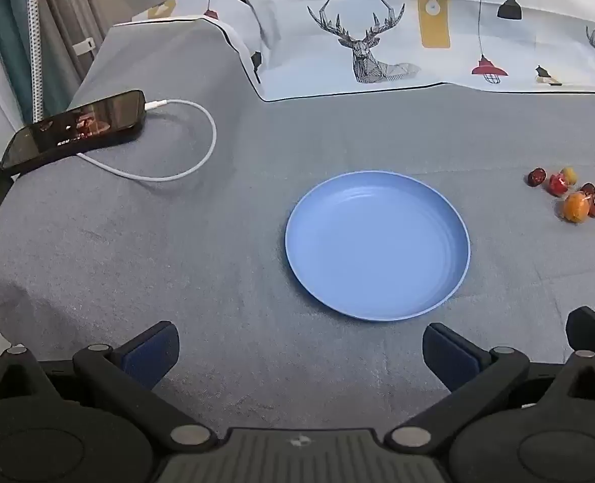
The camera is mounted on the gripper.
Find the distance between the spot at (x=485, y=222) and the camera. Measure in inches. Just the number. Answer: 16.6
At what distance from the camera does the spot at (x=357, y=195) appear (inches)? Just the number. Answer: 17.7
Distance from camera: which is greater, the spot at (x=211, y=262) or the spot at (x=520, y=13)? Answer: spot at (x=520, y=13)
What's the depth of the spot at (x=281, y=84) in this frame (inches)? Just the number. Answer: 25.0
